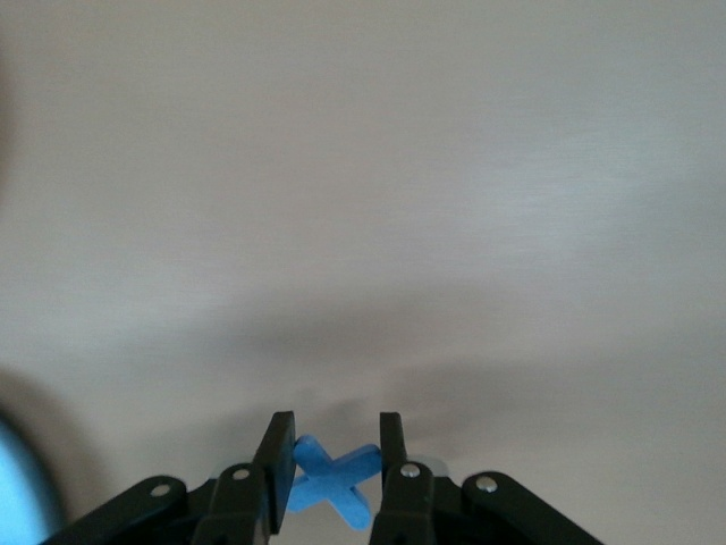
Depth to the spot at (66, 217), please.
[1] 8.9in
[2] 17.0in
[1]
I'm checking: the spot at (636, 91) further than 3.4in from the camera?
[1] Yes
[2] No
[1]
how far away is the spot at (317, 495) from the camera in this shot
[1] 3.2in
[2] 1.8in
[3] 5.7in
[3]
Where along the depth axis is the spot at (538, 405), counting from the camera?
[1] 7.7in
[2] 4.9in
[1]
Can you tell how far the spot at (41, 166) is from the camera?
[1] 6.2in
[2] 4.2in
[3] 9.0in
[4] 13.0in
[3]
need distance the spot at (538, 405) to the spot at (636, 91)
[1] 10.3in
[2] 5.7in
[2]
camera to the spot at (96, 193) distance pls
[1] 8.8in
[2] 4.1in
[1]
Need depth of the spot at (290, 453) from the camera.
[1] 2.7in
[2] 5.9in
[3] 1.2in
[2]
